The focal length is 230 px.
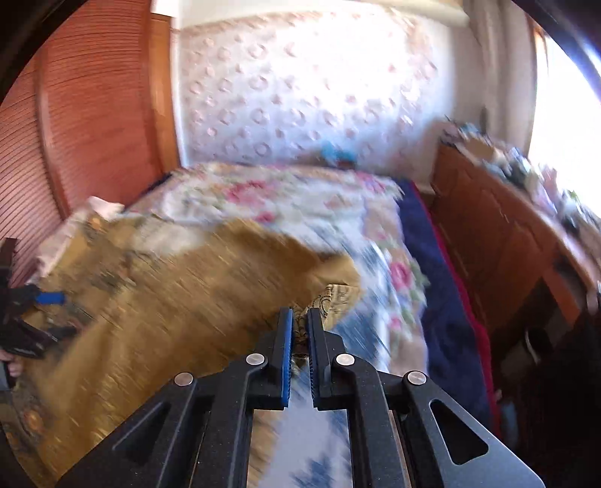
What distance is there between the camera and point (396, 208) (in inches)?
36.60

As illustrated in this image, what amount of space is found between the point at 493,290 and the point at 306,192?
1.07 meters

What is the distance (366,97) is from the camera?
1.45 metres

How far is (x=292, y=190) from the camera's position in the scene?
103.5 centimetres

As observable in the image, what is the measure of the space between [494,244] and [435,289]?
74.6 cm

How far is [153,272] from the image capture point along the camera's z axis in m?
0.22

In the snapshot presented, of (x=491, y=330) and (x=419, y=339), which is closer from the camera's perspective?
(x=419, y=339)

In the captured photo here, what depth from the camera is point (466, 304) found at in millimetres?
496

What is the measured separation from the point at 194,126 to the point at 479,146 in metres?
2.30

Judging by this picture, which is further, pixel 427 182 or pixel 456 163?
pixel 427 182

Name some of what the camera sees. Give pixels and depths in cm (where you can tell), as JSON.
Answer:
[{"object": "wooden cabinet", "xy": [506, 240]}, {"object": "wooden wardrobe", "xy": [75, 131]}, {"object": "navy blanket", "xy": [439, 285], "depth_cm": 56.6}, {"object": "shirt", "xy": [180, 300], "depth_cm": 19.5}]

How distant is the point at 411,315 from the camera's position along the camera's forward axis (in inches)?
19.49

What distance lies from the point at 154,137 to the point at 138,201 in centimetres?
47.0

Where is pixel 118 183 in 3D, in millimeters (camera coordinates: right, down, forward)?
(-887, -361, 853)

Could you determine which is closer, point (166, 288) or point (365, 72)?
point (166, 288)

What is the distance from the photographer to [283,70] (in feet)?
4.62

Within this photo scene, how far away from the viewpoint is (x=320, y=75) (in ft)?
4.60

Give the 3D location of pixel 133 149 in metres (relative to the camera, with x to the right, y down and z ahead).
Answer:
(-0.862, -0.556, 0.894)
